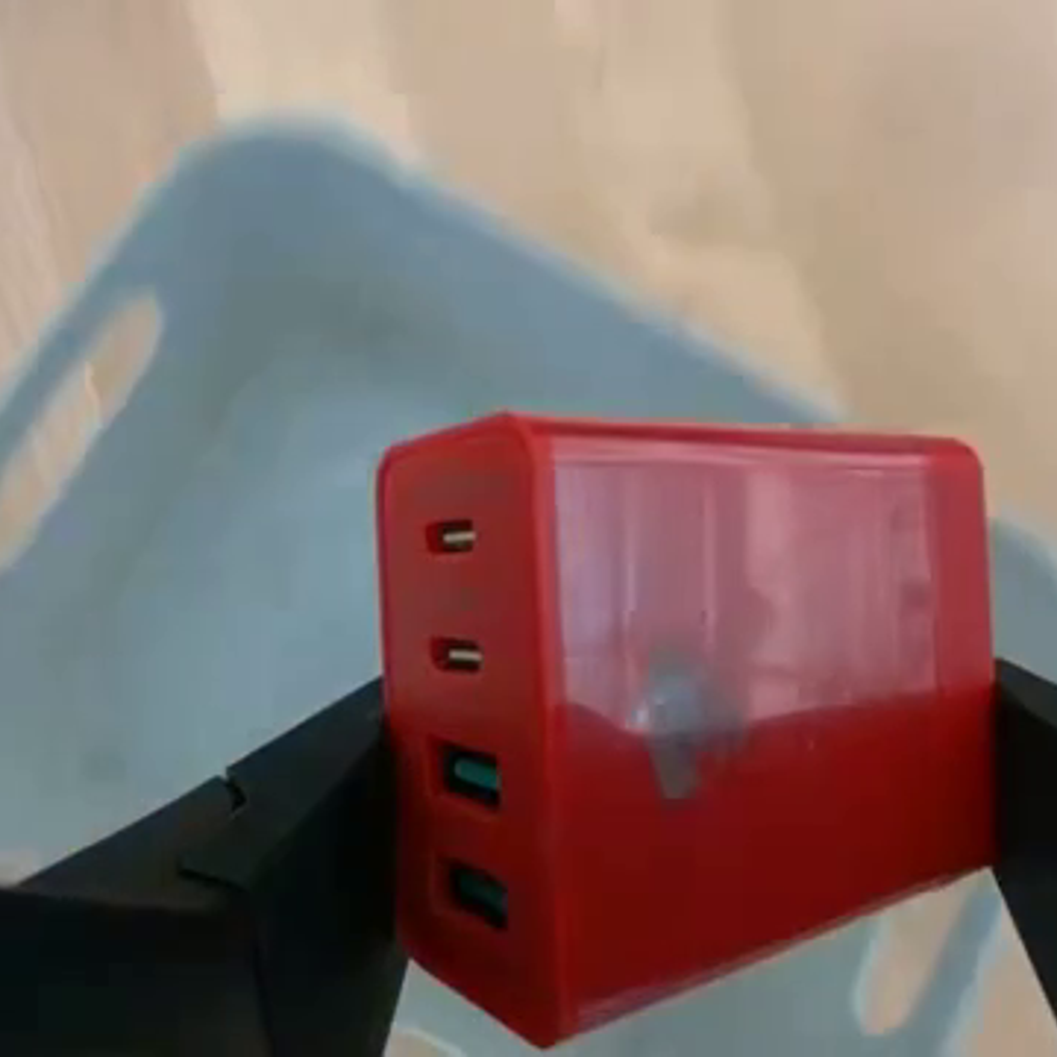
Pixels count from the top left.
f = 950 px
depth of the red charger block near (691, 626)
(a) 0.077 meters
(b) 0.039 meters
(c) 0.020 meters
(a)
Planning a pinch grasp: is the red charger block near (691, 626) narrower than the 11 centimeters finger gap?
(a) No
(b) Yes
(b)
